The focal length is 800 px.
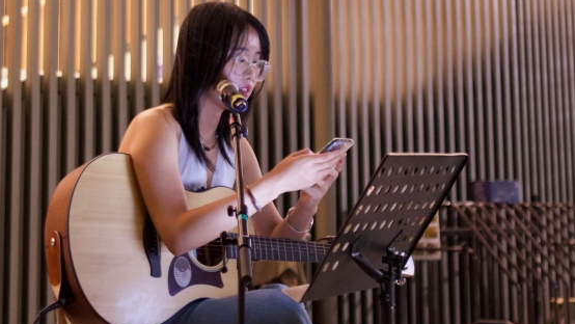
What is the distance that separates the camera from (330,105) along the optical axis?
484 centimetres

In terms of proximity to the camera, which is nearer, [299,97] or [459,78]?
[299,97]

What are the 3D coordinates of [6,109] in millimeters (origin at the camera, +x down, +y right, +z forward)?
(-241, -1288, 3687)

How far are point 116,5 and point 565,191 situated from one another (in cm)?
420

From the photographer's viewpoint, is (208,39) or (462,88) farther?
(462,88)

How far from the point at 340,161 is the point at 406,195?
0.29 meters

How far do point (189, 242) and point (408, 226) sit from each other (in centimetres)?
64

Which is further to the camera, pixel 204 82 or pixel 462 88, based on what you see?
pixel 462 88

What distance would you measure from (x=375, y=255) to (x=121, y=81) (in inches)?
83.9

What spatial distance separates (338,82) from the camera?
196 inches

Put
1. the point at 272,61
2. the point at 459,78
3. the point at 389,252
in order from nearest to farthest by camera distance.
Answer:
the point at 389,252, the point at 272,61, the point at 459,78

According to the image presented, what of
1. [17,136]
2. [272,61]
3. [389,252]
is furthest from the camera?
[272,61]

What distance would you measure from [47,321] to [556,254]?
10.3 feet

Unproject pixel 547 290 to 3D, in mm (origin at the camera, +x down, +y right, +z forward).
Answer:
(1055, 2141, 6585)

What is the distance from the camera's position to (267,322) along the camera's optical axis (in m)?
2.07

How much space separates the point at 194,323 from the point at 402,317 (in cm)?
252

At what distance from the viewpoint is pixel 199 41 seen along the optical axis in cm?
245

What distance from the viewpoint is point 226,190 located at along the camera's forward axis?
2.53 metres

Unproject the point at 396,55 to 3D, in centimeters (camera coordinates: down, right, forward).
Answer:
(-72, 74, 541)

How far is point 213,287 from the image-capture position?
2349 mm

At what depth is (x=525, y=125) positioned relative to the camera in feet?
20.5

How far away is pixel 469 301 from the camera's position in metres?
5.57

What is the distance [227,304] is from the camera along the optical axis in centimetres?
212
